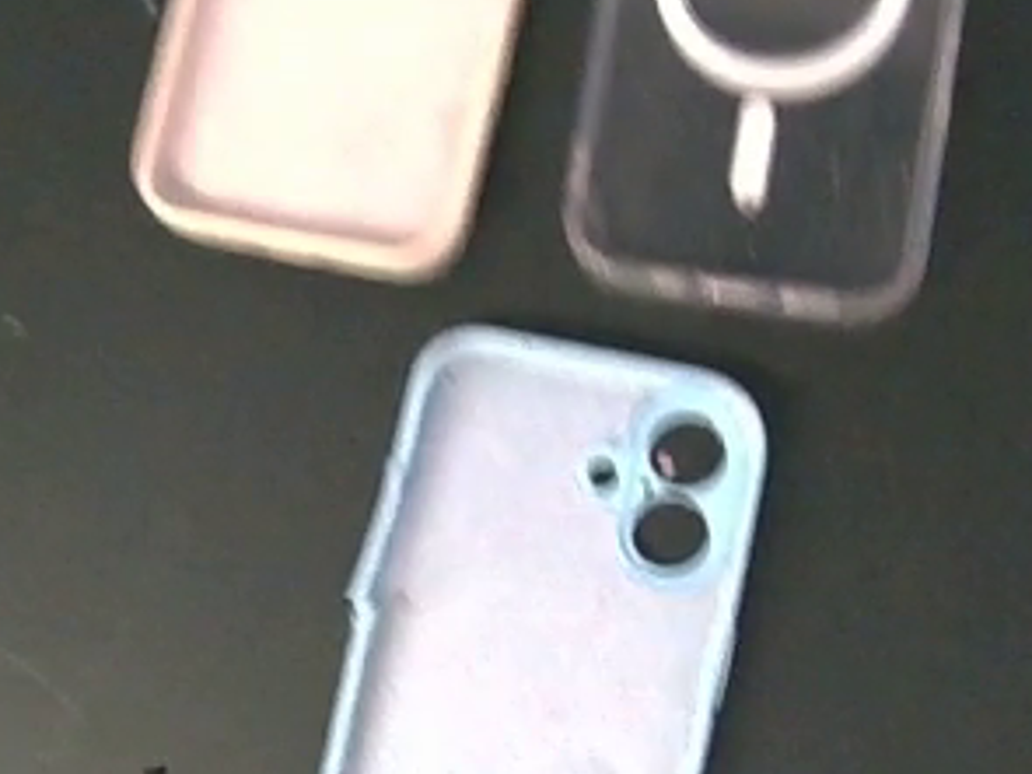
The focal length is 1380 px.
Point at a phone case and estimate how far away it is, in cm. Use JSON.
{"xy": [540, 646], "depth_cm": 29.4}
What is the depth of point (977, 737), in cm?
28.1
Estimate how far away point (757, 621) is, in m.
0.290
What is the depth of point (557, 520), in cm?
29.6
